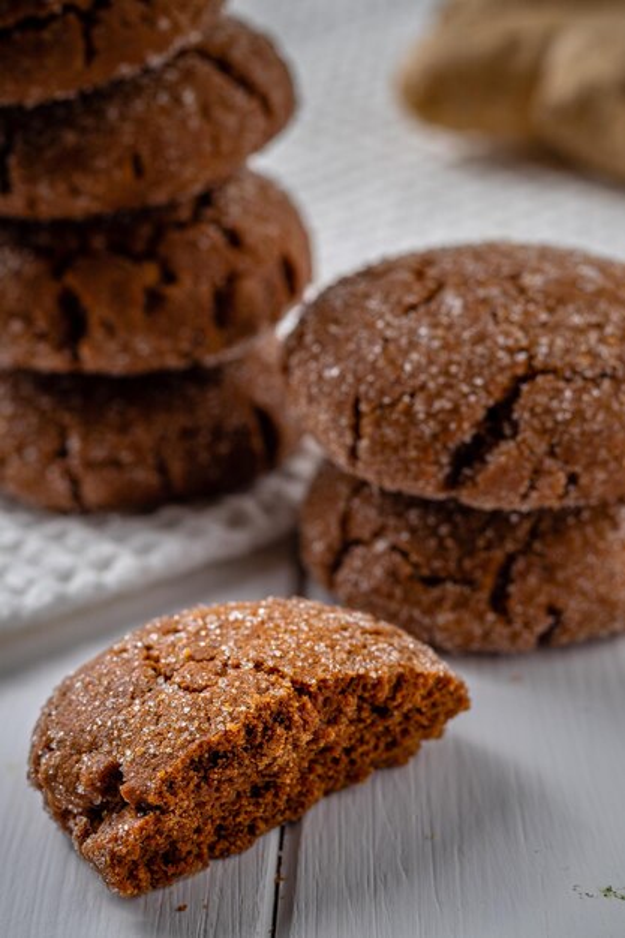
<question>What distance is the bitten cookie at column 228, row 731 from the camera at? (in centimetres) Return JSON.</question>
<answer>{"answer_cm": 26.6}</answer>
